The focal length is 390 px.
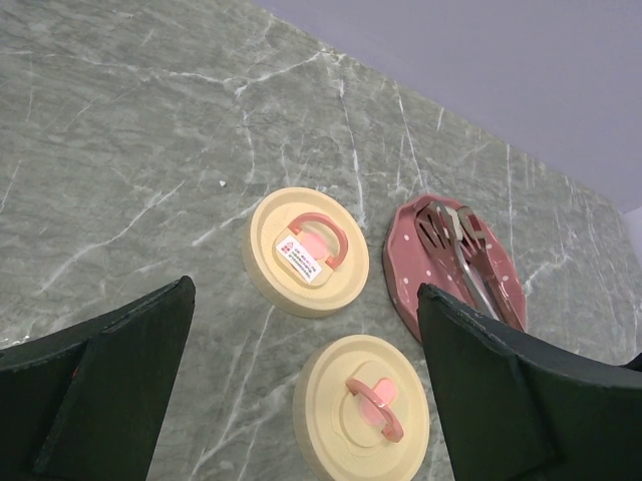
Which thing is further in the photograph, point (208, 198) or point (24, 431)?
point (208, 198)

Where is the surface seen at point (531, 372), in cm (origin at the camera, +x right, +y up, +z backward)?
(3.8, -2.3, -6.9)

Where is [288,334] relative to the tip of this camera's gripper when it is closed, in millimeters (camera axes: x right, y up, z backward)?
(-19, -54, -162)

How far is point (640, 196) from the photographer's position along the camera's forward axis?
77.8cm

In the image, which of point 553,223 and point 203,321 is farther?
point 553,223

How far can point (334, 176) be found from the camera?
412 millimetres

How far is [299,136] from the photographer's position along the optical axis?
412 millimetres

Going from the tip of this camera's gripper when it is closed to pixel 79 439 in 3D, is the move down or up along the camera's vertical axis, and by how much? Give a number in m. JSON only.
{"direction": "down", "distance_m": 0.023}

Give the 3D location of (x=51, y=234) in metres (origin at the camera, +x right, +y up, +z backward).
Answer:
(-0.177, 0.005, -0.256)

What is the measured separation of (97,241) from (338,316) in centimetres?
19.6

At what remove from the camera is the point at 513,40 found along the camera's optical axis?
51.1cm

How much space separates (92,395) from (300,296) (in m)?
0.230

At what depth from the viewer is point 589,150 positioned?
0.678 meters

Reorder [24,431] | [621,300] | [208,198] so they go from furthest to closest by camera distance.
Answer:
[621,300] → [208,198] → [24,431]

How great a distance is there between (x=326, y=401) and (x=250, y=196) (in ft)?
0.595

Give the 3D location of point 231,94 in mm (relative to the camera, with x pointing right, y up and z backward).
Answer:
(-88, 148, -389)

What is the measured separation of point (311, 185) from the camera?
0.392 meters

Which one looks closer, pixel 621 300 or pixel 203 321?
pixel 203 321

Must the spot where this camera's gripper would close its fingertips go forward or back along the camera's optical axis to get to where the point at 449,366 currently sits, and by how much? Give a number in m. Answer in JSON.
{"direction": "back", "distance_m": 0.037}

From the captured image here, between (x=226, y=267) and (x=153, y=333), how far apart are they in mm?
194

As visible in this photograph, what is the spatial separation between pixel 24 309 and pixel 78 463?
0.196m

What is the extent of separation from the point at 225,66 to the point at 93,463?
393 millimetres

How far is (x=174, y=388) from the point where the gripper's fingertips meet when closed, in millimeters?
158

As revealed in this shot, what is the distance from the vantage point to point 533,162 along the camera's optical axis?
0.677 m

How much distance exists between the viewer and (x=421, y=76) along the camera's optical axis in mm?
562

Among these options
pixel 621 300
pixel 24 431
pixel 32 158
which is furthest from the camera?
pixel 621 300

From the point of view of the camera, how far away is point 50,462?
2.92 inches
